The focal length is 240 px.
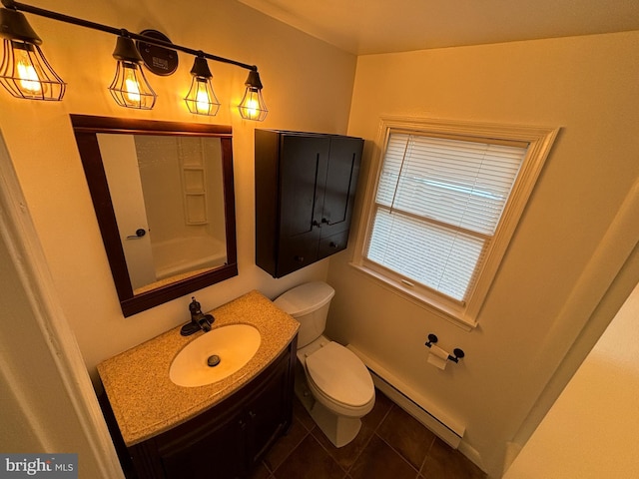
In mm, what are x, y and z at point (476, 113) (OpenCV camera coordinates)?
(777, -624, 1211)

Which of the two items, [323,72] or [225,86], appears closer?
[225,86]

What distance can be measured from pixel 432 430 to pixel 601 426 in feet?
5.08

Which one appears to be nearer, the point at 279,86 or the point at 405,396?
the point at 279,86

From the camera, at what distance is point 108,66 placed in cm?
81

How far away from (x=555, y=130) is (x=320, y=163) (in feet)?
3.38

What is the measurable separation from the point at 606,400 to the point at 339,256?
157cm

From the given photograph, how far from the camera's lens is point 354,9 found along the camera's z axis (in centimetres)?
100

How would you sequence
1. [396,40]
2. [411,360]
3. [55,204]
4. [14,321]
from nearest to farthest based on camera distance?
[14,321], [55,204], [396,40], [411,360]

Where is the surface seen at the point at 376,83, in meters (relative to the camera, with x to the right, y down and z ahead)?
(0.35, -0.96, 1.51)

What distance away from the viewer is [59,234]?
845 mm

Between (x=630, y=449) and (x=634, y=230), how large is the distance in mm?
941

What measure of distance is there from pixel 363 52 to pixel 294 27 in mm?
484

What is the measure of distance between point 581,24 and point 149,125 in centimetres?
162

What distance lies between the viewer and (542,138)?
1066 mm

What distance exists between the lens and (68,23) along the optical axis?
72cm

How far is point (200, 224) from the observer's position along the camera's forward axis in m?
1.21

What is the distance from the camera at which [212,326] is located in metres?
1.28

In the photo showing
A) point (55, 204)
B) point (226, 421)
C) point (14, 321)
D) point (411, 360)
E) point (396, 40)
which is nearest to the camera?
point (14, 321)

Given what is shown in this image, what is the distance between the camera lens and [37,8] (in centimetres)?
61

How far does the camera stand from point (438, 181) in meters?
1.43

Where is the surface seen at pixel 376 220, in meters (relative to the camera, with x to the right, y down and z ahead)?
(0.41, -0.14, 1.77)

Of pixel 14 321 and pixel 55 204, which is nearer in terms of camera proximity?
pixel 14 321
